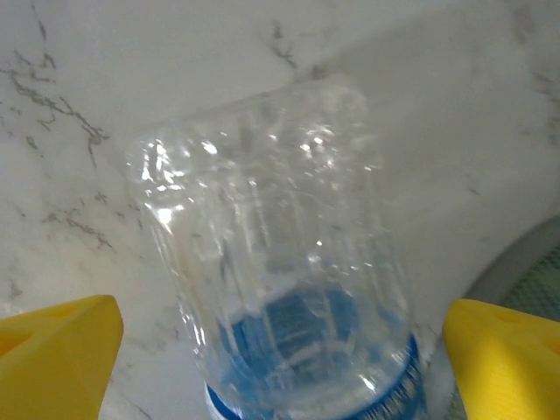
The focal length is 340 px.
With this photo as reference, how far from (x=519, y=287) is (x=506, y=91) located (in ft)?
0.284

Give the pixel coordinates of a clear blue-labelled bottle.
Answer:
(271,254)

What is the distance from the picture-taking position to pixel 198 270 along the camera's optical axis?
12.3cm

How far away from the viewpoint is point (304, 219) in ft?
0.410

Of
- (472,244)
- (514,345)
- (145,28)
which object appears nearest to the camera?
(514,345)

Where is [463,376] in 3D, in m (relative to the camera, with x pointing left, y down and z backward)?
(-0.047, 0.043, -0.086)

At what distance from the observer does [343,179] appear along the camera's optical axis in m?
0.131

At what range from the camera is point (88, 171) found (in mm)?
107

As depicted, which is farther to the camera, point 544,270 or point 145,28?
point 544,270

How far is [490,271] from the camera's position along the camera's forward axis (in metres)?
0.164

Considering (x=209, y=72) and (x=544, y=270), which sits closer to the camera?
(x=209, y=72)

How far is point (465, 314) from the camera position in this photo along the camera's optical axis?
8.4 cm

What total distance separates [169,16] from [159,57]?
0.042ft

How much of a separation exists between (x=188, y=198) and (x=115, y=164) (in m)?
0.025

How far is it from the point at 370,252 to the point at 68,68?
0.123m

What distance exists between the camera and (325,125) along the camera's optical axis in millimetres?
127

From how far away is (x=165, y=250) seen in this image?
0.389ft

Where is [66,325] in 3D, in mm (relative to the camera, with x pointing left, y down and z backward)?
(46, 26, -74)
